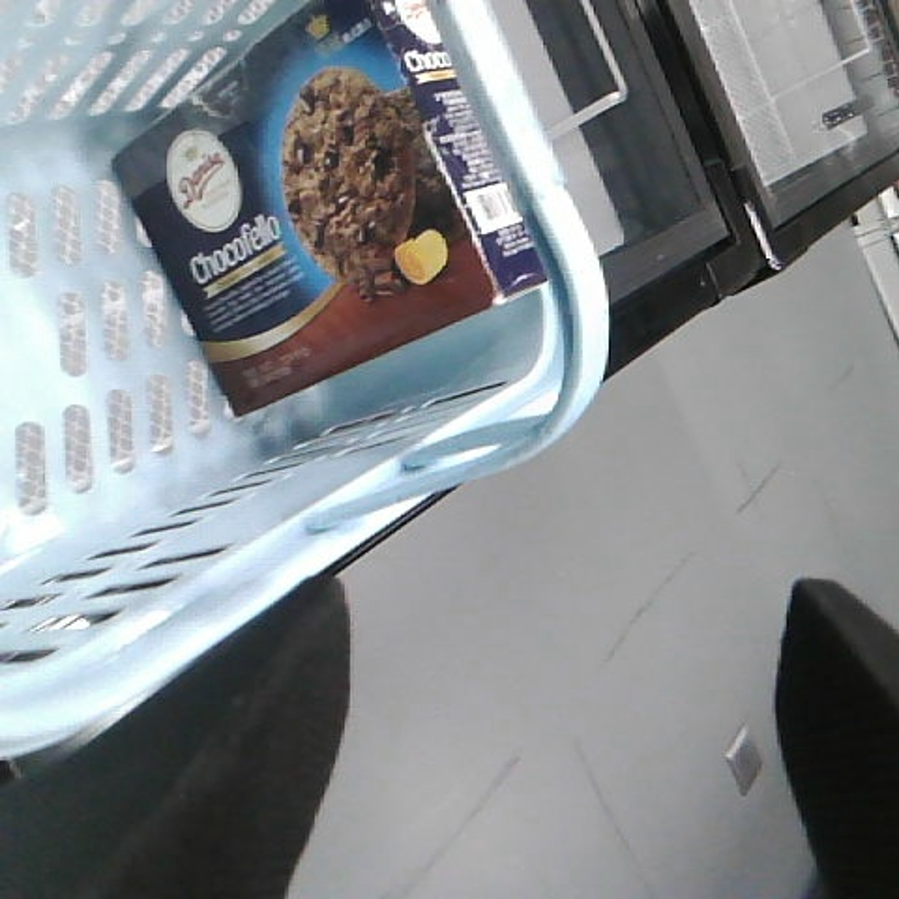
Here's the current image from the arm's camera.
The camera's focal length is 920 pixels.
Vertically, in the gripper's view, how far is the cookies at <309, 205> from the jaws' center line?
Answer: In the gripper frame, the vertical correction needed to align with the cookies at <309, 205> is 17 millimetres up.
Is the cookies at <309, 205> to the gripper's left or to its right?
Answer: For alignment with the cookies at <309, 205>, the direction of travel is left.
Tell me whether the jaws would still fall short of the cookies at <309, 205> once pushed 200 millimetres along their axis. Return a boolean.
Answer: True
